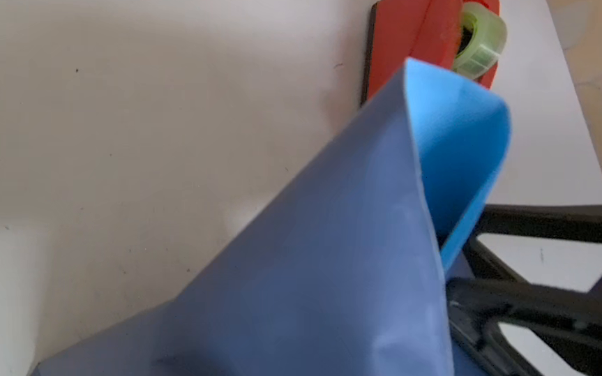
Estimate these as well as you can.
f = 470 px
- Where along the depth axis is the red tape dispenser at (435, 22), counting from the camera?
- 0.354 metres.
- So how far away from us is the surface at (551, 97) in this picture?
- 0.595 metres.
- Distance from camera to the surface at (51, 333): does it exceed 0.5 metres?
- No.
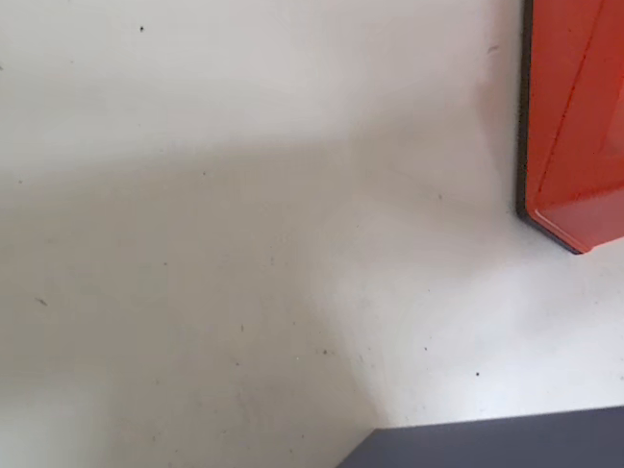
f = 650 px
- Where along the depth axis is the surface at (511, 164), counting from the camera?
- 0.335 metres.
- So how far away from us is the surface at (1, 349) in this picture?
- 0.163 metres.
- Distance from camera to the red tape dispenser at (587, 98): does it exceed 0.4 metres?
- No.
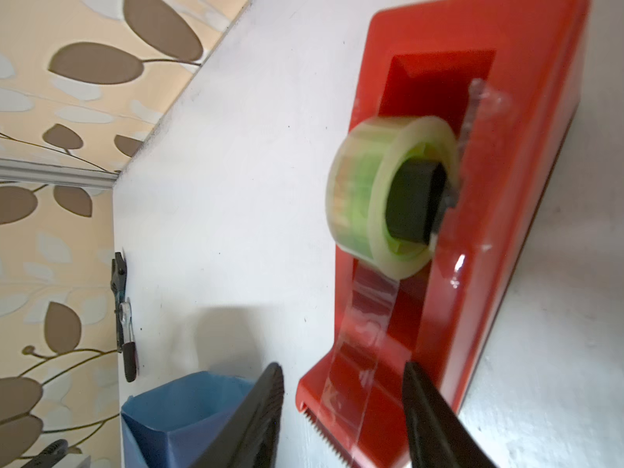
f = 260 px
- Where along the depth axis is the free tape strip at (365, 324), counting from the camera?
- 0.103 metres.
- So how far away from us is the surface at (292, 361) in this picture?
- 0.217 metres.
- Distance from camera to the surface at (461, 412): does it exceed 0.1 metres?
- Yes.
